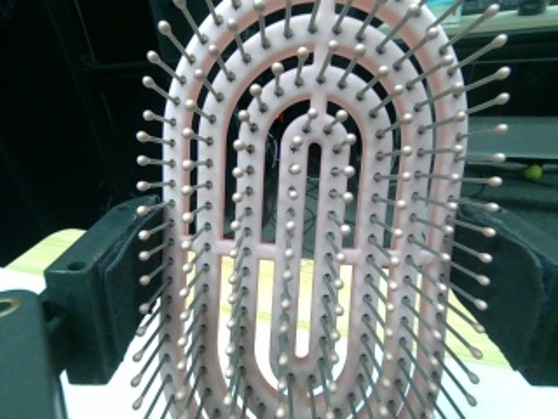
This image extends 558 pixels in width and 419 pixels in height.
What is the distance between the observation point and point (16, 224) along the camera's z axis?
3.718 ft

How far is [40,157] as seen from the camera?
46.52 inches

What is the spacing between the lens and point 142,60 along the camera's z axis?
1.173 m

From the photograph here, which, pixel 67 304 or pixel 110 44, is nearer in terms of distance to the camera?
pixel 67 304

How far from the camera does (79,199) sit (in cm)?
133.6

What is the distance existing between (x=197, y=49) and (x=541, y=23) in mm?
963

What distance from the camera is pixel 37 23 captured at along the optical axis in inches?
42.71

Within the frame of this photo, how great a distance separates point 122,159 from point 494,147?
54.26 inches

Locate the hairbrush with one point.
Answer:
(314, 210)

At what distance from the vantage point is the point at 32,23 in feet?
3.524

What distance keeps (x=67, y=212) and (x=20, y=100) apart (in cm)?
39.3

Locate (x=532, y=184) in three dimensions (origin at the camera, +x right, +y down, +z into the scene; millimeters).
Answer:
(1127, -112, 1690)

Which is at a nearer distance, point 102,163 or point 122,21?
point 122,21

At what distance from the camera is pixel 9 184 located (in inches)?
43.17

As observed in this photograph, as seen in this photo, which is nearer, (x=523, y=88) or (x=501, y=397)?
(x=501, y=397)

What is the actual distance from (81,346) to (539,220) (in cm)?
175.5

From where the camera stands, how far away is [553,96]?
1.350m

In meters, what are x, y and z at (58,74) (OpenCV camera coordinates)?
(-0.697, -0.427, 1.179)
